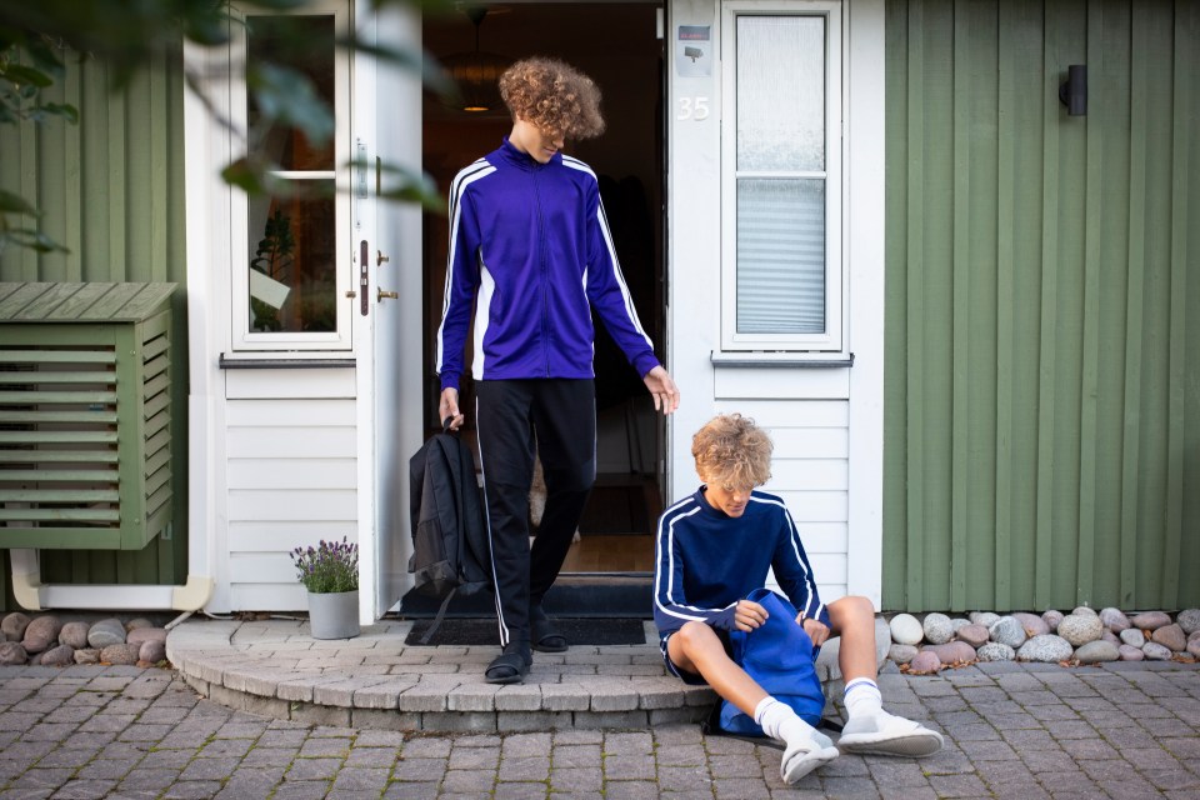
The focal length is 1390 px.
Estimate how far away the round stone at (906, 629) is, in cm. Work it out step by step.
Endpoints: (889, 629), (922, 629)
True size ≈ 11.2 cm
Size in pixels = 922 − 889 = 33 px
Distance from the camera = focal length × true size / size in pixels = 1390 × 11.2 / 33 = 471.8 cm
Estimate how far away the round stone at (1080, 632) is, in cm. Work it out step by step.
Endpoints: (1056, 630), (1104, 630)
True size ≈ 15.8 cm
Size in pixels = 1104 − 1056 = 48 px
Distance from the camera = focal length × true size / size in pixels = 1390 × 15.8 / 48 = 457.5 cm
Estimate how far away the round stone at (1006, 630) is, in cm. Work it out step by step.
Endpoints: (989, 632), (1026, 632)
True size ≈ 12.2 cm
Size in pixels = 1026 − 989 = 37 px
Distance from the camera = focal length × true size / size in pixels = 1390 × 12.2 / 37 = 458.3 cm
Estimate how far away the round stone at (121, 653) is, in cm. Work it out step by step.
Endpoints: (99, 653), (138, 653)
True size ≈ 12.7 cm
Size in pixels = 138 − 99 = 39 px
Distance from the camera = focal length × true size / size in pixels = 1390 × 12.7 / 39 = 452.6 cm
